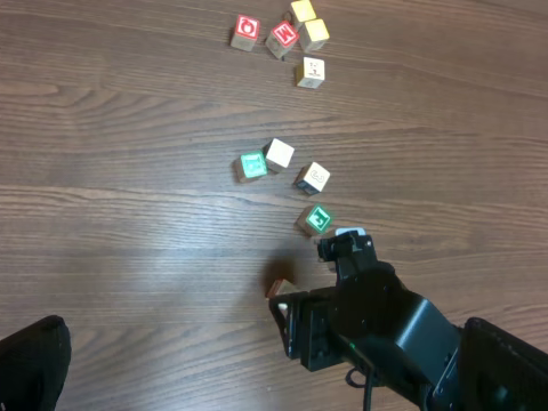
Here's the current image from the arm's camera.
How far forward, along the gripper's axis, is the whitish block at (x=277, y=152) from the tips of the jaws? Roughly 386 millimeters
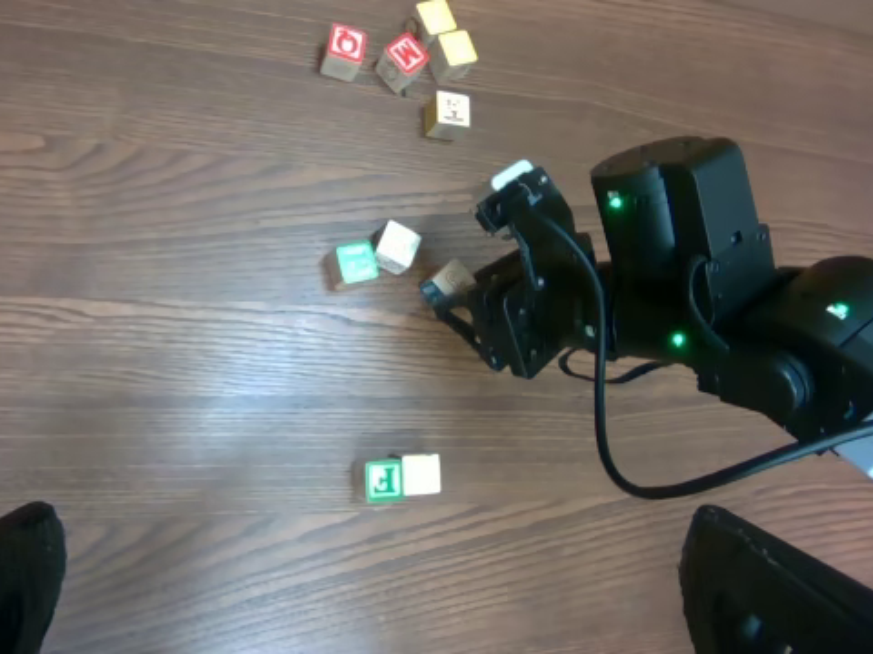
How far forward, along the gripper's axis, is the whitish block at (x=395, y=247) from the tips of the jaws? Roughly 383 millimeters
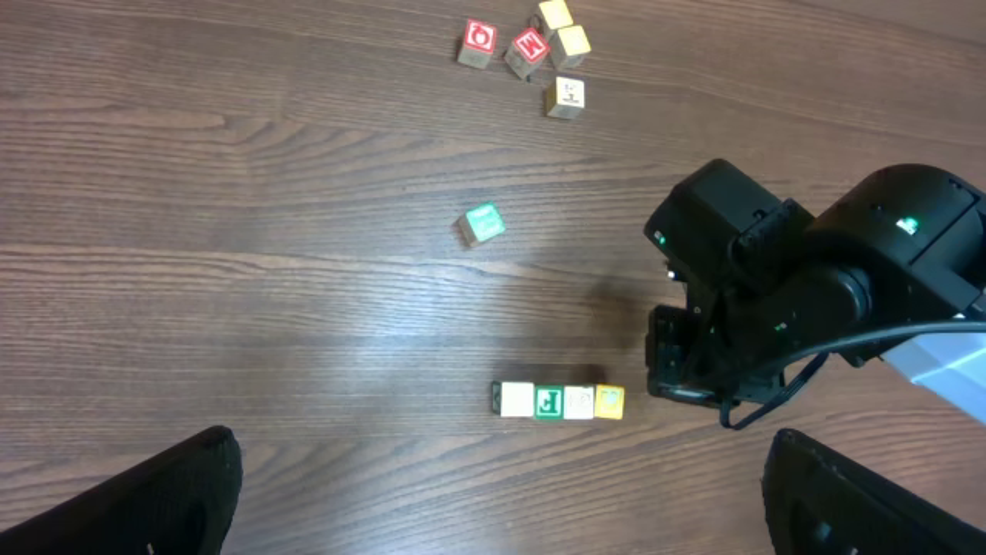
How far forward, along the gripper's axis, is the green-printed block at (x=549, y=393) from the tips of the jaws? Roughly 293 millimeters
